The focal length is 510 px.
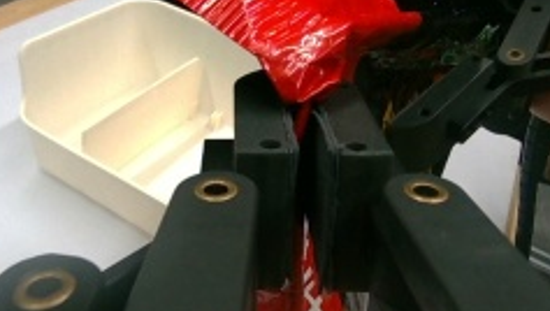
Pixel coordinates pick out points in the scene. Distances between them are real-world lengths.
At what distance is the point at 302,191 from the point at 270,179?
1.7cm

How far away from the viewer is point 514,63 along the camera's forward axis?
151 mm

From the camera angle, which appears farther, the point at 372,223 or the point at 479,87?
the point at 479,87

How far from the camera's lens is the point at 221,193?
7.6 centimetres

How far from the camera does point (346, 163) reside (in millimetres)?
78

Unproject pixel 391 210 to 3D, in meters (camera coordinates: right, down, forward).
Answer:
(0.016, 0.008, 0.071)

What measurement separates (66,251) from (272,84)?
0.260 m

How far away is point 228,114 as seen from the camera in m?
0.417

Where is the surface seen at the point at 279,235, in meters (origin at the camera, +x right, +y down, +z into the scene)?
(0.001, 0.013, 0.085)

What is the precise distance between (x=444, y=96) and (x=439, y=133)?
0.037 feet

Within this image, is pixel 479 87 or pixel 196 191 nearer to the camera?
pixel 196 191

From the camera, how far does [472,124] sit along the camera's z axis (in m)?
0.158

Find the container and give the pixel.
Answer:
(117, 103)

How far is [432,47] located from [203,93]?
28.8 cm

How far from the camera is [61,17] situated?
0.550m

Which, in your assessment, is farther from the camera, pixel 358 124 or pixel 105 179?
pixel 105 179

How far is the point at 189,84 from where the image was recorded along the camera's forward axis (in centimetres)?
40.6

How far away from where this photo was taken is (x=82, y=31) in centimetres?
36.5
